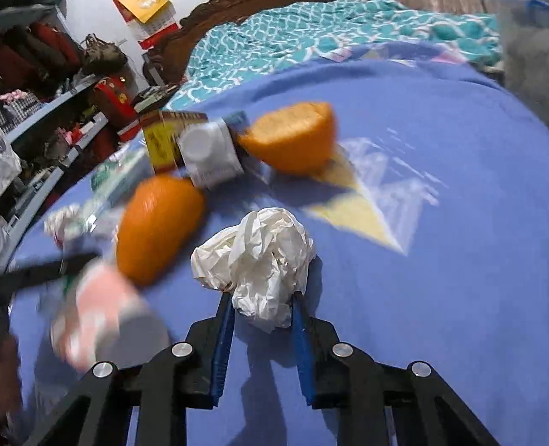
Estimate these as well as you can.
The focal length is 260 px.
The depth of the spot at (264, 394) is 0.110 meters.
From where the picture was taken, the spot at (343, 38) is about 0.713 meters away.
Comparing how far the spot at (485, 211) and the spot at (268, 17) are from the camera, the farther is the spot at (268, 17).
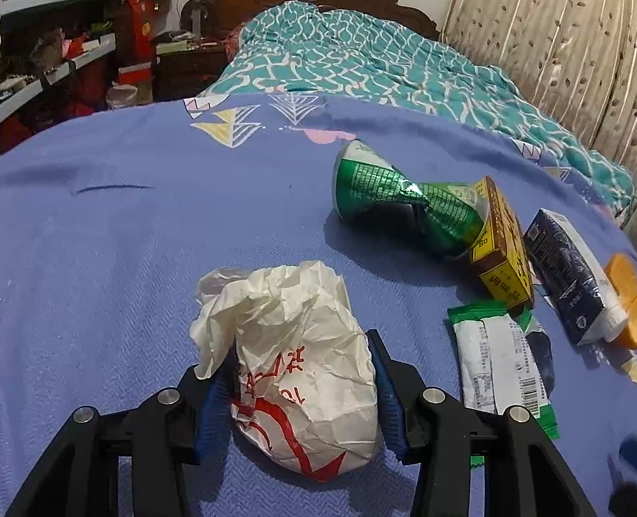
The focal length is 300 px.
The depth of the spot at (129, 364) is 0.116 meters.
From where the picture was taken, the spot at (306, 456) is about 0.085 meters away.
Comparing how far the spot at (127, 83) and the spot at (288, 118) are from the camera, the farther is the spot at (127, 83).
